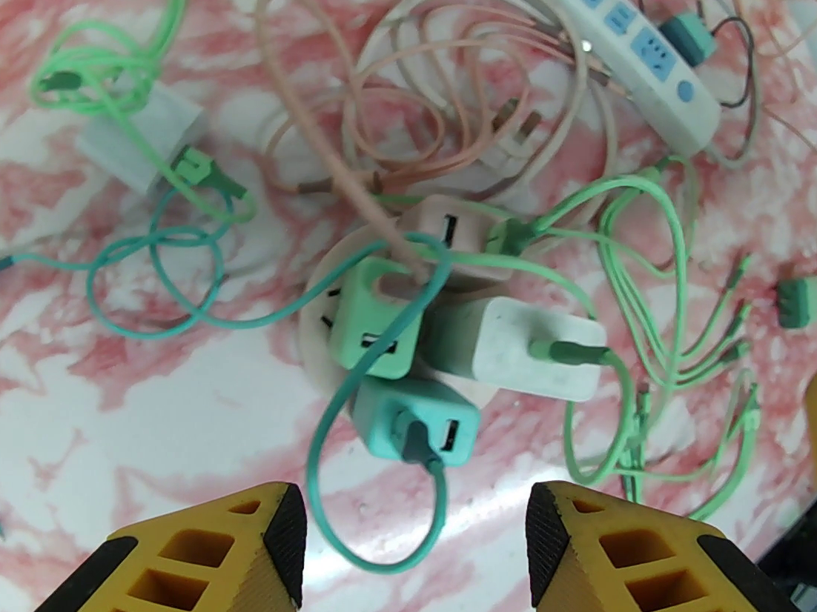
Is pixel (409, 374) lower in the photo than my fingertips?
no
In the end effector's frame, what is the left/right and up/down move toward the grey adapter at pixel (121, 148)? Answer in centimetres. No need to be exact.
12 to the left, 4 up
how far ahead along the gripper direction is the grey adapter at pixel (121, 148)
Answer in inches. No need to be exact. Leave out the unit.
6
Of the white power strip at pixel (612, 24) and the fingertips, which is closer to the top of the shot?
the white power strip at pixel (612, 24)
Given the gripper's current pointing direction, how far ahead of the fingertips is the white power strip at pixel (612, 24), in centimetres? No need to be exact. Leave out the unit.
25
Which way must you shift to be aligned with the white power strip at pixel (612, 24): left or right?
right
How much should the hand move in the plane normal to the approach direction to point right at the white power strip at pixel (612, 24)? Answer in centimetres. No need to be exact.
14 to the right, 9 up
